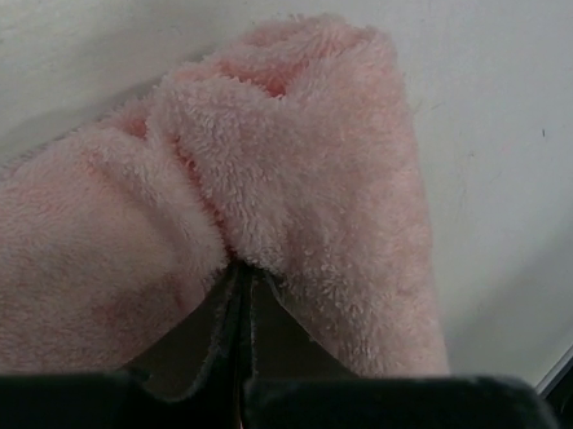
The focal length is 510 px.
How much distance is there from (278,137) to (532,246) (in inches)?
8.89

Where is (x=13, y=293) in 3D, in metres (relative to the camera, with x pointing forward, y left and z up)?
(0.121, 0.066, -0.019)

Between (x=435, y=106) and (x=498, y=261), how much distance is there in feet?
0.336

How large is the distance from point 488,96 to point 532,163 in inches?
2.25

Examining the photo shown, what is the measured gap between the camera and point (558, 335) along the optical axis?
1.085ft

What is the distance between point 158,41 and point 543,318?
0.285 m

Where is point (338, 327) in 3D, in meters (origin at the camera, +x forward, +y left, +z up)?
(0.123, -0.012, -0.027)

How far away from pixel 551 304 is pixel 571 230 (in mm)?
47

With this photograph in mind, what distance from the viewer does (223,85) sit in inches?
4.79

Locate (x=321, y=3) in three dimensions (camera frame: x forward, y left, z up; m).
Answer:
(0.168, -0.012, 0.072)

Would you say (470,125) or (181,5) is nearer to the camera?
(181,5)

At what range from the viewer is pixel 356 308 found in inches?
4.77

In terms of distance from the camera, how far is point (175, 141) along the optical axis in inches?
5.02

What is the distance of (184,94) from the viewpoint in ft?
0.404

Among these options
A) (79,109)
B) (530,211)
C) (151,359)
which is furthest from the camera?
(530,211)

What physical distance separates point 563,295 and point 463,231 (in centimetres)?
12.7

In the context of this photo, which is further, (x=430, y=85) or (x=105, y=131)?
(x=430, y=85)

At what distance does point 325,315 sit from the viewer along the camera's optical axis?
0.406ft

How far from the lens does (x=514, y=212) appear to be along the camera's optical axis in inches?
10.52

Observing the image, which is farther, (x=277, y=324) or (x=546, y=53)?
(x=546, y=53)

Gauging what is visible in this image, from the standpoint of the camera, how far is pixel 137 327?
14.1 centimetres

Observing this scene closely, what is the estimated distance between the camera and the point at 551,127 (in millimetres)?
271

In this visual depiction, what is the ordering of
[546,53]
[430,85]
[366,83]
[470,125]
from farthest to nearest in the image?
1. [546,53]
2. [470,125]
3. [430,85]
4. [366,83]
